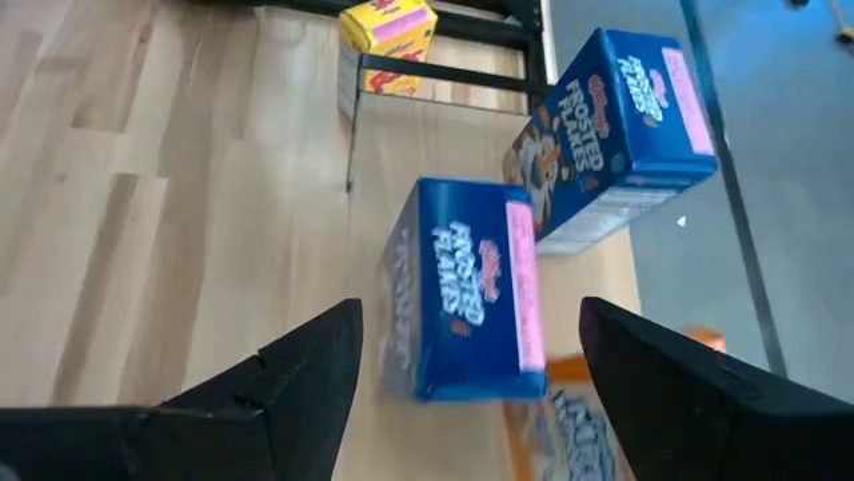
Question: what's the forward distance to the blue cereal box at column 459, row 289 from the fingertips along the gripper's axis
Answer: 2.2 cm.

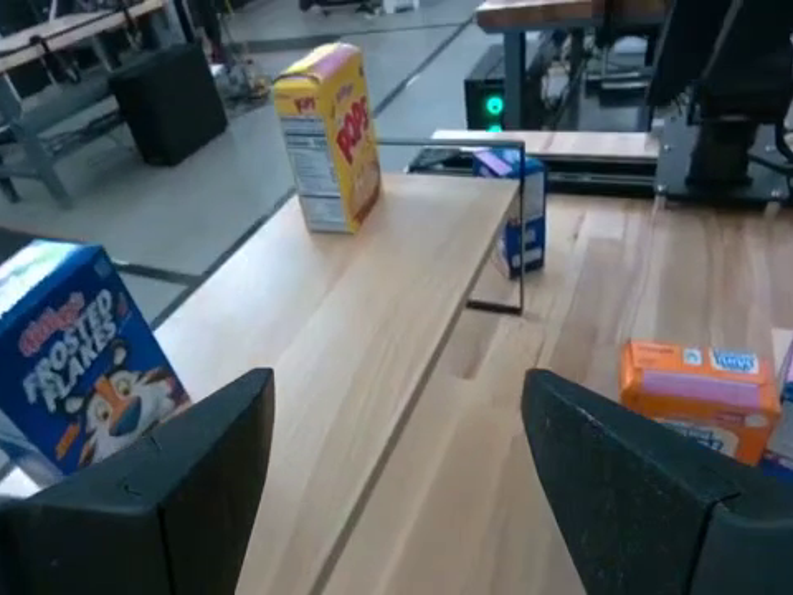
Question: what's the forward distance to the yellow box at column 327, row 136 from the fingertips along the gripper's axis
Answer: 29.3 cm.

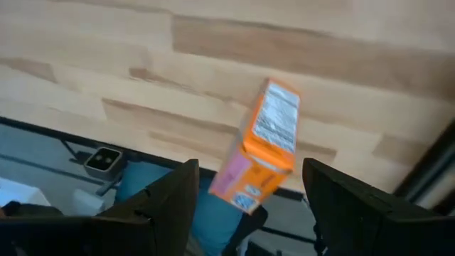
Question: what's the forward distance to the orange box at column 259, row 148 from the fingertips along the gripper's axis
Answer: 5.5 cm.

